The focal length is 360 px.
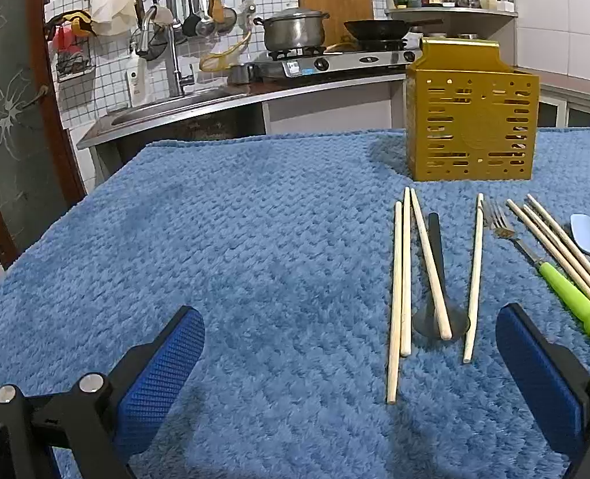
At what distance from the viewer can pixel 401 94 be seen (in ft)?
4.228

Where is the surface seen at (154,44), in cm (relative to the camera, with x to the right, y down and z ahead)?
(-64.1, -81.6, 128.7)

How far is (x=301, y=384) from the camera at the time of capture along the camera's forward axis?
0.619ft

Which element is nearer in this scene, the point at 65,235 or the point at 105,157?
the point at 65,235

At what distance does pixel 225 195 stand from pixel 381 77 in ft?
3.387

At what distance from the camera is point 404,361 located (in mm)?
190

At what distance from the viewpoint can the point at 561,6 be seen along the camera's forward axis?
1100 mm

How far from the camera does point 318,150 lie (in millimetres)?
515

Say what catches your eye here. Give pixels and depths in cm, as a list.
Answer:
- blue textured blanket (245, 246): 31.8 cm

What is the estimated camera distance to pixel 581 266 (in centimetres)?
22.0

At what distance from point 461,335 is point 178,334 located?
0.548 feet

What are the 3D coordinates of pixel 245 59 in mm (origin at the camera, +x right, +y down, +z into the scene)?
(-255, -827, 1501)

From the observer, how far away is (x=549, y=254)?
24.1 cm

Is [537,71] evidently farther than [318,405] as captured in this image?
Yes

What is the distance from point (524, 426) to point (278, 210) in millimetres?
296

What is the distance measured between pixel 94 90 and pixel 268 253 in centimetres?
149.4

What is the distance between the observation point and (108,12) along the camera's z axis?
41.18 inches

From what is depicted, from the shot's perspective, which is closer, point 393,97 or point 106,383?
point 106,383
